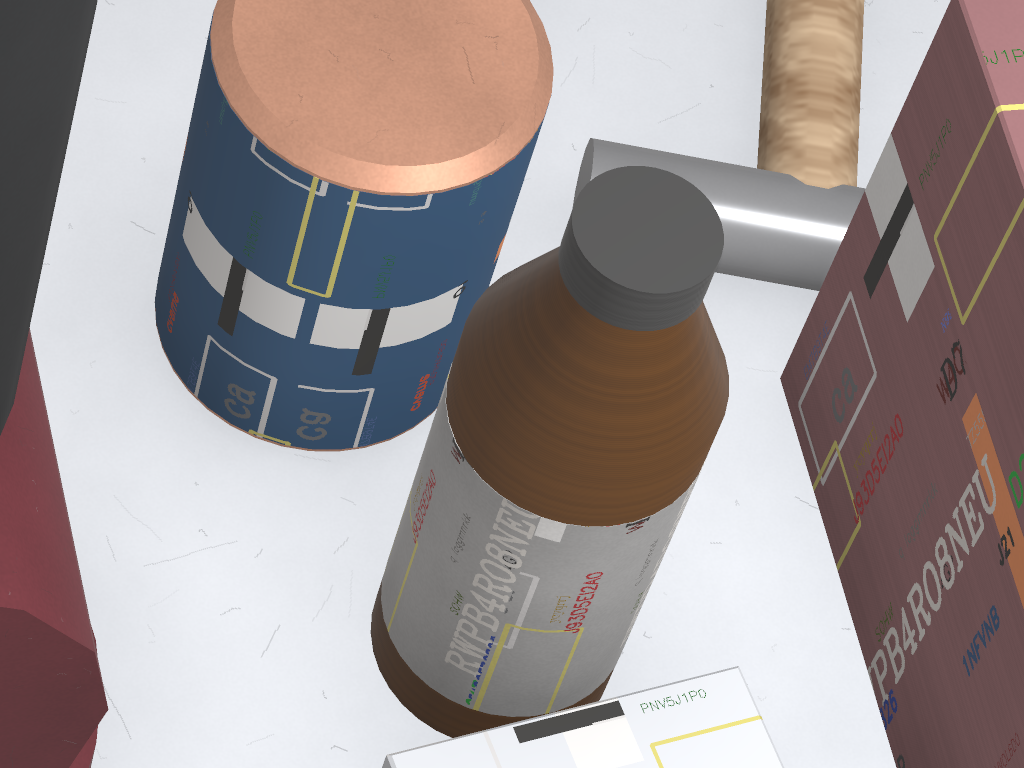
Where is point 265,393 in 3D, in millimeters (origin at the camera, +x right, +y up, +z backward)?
(-55, -2, -892)

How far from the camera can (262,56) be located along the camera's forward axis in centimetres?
83.3

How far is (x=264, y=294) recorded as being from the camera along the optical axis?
2.832ft

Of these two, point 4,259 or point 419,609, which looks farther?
point 419,609

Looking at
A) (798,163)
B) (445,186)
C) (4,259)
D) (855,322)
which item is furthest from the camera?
(798,163)

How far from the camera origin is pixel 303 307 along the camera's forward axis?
862mm

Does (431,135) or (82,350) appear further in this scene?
(82,350)

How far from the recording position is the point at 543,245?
95.8 centimetres

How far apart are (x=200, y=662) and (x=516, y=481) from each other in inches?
4.57

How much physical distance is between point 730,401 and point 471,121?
0.453 ft

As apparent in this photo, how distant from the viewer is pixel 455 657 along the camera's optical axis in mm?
853

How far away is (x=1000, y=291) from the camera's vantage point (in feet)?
2.679

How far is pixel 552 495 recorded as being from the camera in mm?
793

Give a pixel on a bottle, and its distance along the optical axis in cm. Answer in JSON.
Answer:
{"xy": [557, 462], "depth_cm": 78.6}

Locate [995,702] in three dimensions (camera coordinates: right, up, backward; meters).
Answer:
(0.102, -0.067, -0.837)

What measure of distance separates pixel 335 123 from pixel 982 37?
135 mm

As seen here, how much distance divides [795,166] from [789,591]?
4.22 inches

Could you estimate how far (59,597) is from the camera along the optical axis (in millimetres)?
717
